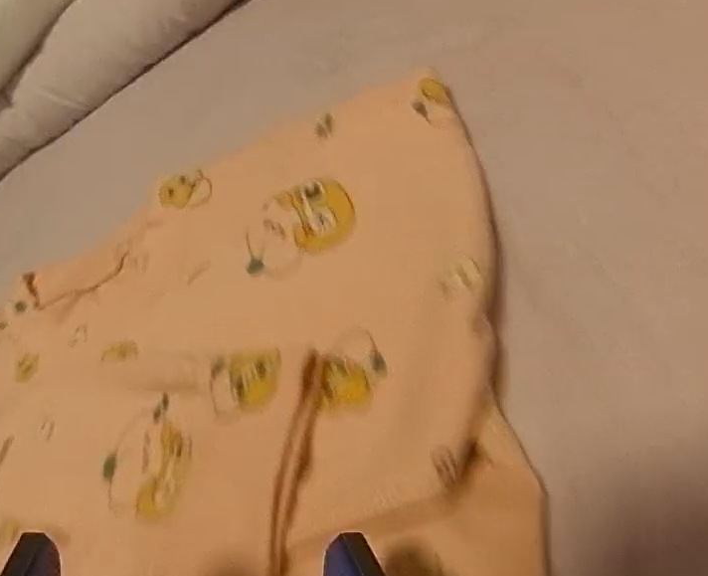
is the camera less than 20 centimeters away from the point at (241, 202)
(Y/N) N
The point at (504, 225) — depth? The photo places the point at (504, 225) at a depth of 18.6 centimeters.
The point at (241, 202) is how far from the point at (73, 2)? A string stretched from the point at (73, 2) to the point at (241, 202) would measure 36.5 centimeters.
